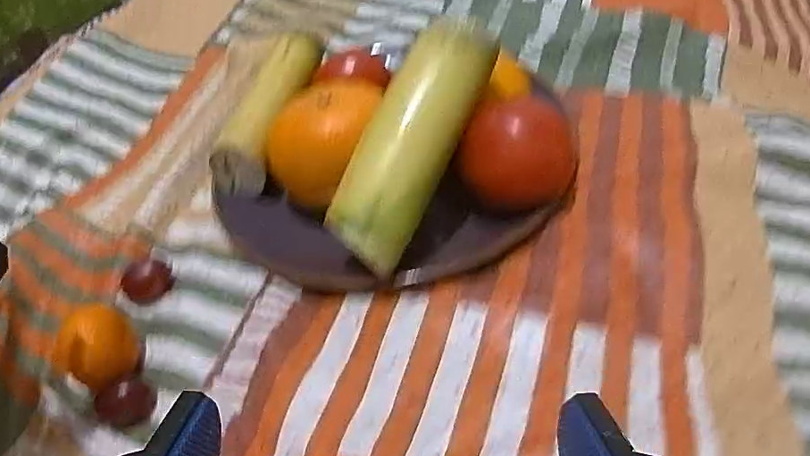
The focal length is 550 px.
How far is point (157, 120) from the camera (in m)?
0.376
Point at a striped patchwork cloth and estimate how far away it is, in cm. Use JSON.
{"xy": [766, 295], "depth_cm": 19.3}
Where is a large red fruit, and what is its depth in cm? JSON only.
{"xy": [518, 146], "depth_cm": 21.5}
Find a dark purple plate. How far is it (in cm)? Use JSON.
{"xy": [458, 239], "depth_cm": 23.6}
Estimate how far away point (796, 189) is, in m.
0.224
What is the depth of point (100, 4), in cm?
135.5
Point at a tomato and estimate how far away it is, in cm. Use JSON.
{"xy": [349, 65], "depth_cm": 29.1}
